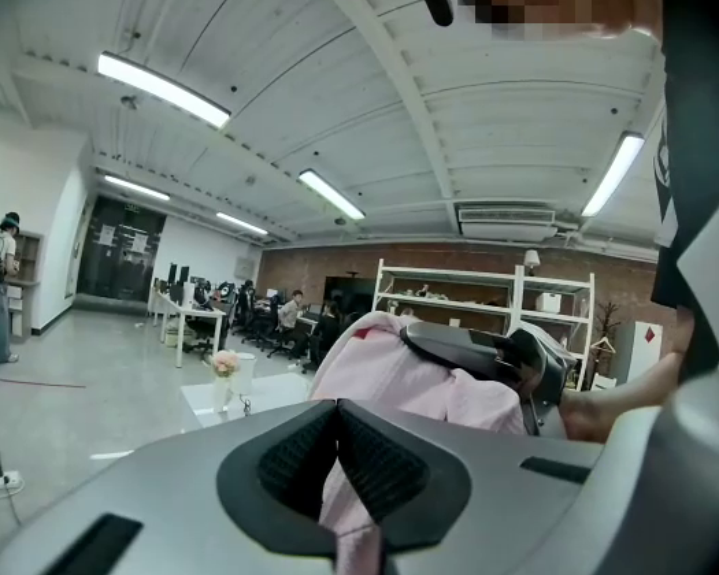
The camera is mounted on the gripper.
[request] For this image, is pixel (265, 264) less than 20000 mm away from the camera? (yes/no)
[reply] Yes
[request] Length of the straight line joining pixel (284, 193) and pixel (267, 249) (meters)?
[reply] Around 3.422 m, point to point.
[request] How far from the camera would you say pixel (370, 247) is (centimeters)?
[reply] It's about 526.5 cm away.
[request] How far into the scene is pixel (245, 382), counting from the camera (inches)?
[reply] Pixel (245, 382) sits about 53.4 in away.
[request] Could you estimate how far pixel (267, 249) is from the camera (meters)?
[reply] 6.884 m or so.
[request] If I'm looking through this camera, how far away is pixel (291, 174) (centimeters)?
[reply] Maybe 327.7 cm.
